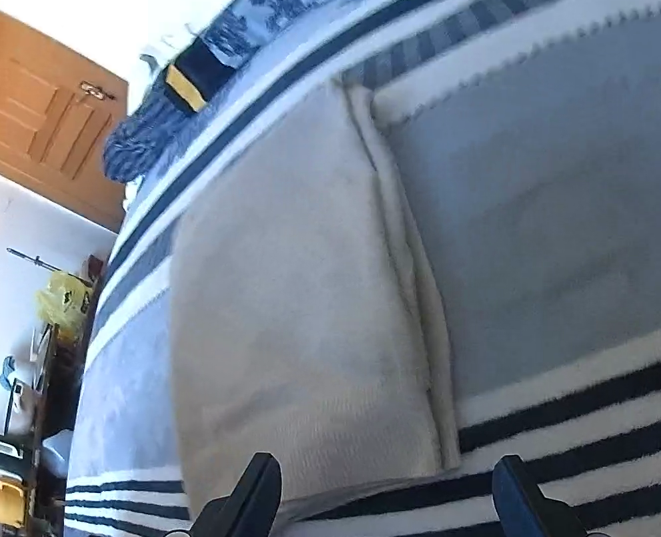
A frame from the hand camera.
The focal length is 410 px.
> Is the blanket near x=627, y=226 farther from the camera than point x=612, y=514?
yes
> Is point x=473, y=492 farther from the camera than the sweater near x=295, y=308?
no
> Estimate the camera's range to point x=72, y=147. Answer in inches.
~78.9 inches
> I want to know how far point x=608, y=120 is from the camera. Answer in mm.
~194 millimetres
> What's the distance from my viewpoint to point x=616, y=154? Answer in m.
~0.181 metres
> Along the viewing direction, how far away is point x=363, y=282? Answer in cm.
~22.9 centimetres
